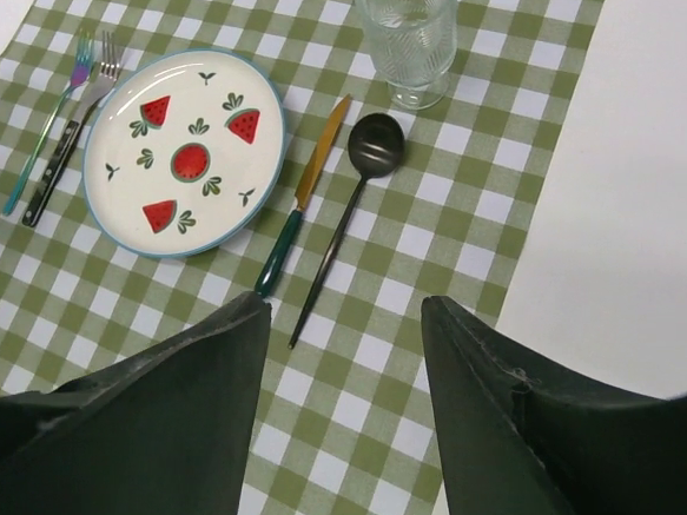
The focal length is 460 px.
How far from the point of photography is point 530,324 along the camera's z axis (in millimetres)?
345

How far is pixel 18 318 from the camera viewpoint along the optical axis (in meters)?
0.447

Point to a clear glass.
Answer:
(408, 24)

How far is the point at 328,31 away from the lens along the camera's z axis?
1.429 ft

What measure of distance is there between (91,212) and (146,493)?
42.3cm

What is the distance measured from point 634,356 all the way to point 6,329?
1.790ft

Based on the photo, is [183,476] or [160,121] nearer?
[183,476]

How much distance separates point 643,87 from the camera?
361mm

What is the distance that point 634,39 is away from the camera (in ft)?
1.214

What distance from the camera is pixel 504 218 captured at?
1.196ft

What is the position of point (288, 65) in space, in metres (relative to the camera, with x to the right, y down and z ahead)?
(-0.053, -0.184, 0.438)

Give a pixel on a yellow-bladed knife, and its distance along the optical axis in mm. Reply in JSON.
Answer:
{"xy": [305, 190], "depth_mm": 403}

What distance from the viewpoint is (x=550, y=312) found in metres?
0.344

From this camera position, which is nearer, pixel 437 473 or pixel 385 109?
pixel 437 473

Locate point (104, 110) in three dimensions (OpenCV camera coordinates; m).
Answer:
(-0.234, -0.144, 0.449)

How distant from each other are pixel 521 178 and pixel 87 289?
0.401 metres

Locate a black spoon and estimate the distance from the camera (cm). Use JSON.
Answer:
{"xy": [375, 143], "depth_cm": 37.6}

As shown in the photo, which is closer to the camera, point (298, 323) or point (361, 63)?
point (298, 323)

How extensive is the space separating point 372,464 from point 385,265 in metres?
0.152

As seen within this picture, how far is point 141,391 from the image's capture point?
0.071 m
